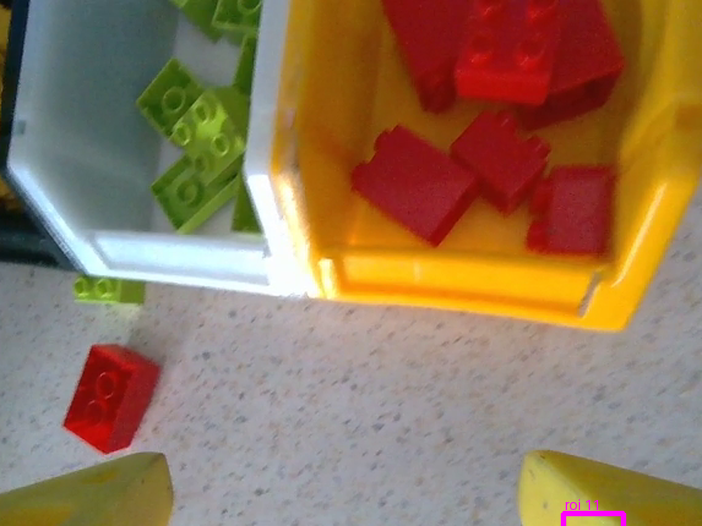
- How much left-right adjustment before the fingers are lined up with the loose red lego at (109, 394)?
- 0.118 metres left.
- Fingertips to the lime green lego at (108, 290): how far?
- About 0.200 metres.
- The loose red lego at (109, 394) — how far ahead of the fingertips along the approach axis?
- About 0.129 metres.
